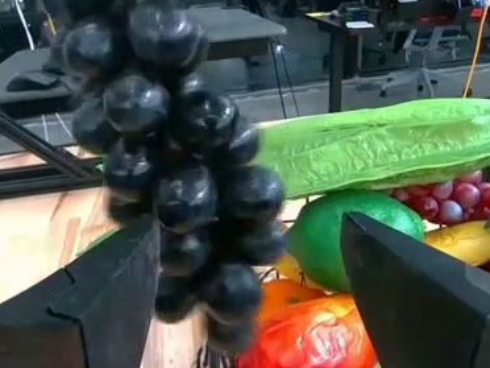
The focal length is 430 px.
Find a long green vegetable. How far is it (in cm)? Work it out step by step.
Position in the image: (393, 144)
Edges: (408, 102), (418, 183)
Apparent span = √((418 − 408)² + (183 − 102)²) = 82 px
Real span ≈ 5.2 cm
Depth = focal length × real span ÷ apparent span = 430 × 5.2 ÷ 82 = 27.3 cm
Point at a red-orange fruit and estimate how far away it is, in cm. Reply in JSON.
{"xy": [307, 347], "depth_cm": 21.9}
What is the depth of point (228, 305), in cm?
15.3
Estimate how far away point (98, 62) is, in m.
0.147
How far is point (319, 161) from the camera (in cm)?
26.2
